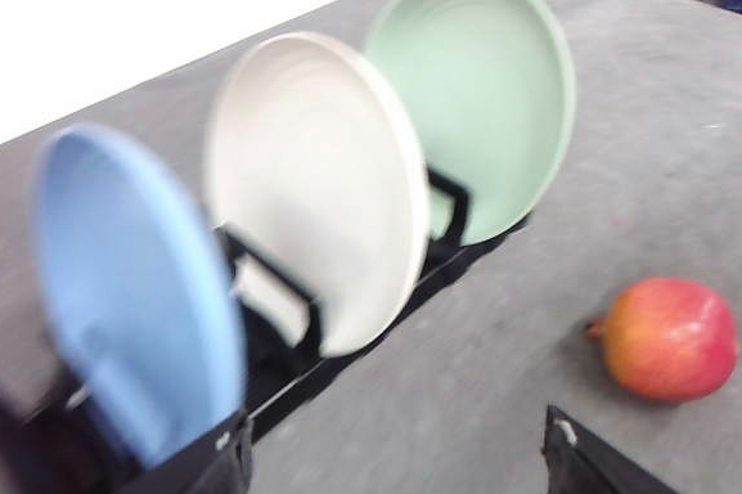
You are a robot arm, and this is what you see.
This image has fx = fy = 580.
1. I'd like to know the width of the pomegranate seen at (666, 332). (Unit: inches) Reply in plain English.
The pomegranate seen at (666, 332) measures 3.2 in across.
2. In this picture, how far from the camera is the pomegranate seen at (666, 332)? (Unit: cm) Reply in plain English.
The pomegranate seen at (666, 332) lies at roughly 35.3 cm from the camera.
